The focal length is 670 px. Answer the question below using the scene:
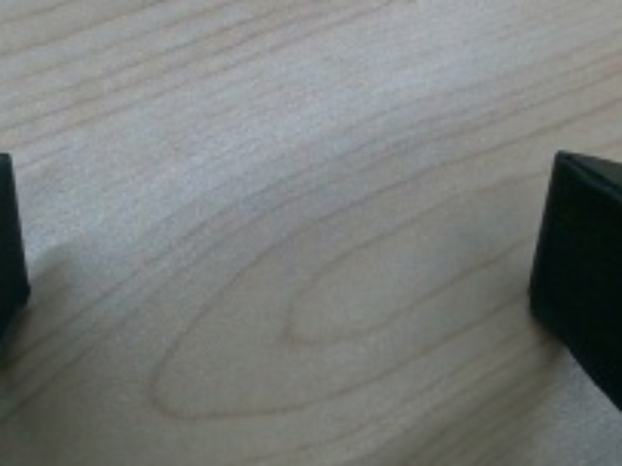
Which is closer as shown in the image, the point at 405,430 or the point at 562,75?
the point at 405,430

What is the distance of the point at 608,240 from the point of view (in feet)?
0.27

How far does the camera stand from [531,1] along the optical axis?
0.13 meters

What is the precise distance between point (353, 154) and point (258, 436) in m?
0.05

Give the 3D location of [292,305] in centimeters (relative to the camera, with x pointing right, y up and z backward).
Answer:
(-0.3, -1.1, -10.2)

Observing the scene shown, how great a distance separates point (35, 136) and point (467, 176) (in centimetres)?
7.3

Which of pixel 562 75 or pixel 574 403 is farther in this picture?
pixel 562 75

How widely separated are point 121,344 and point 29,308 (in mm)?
16

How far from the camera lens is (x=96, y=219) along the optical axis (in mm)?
103

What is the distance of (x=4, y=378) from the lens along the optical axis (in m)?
0.09

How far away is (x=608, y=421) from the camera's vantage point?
0.330 feet

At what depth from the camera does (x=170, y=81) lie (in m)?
0.11

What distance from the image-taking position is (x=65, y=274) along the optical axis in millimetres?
99

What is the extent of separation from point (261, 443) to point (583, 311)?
4.6cm

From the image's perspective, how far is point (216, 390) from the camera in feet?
0.31

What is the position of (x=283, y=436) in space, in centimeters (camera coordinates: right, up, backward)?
(-0.4, -2.9, -9.4)

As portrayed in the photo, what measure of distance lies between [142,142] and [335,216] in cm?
3.4

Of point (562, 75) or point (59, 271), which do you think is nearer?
point (59, 271)

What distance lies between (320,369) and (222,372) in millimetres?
14

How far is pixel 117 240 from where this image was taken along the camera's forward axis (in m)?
0.10

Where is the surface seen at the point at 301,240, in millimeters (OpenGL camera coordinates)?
(-2, -1, -106)
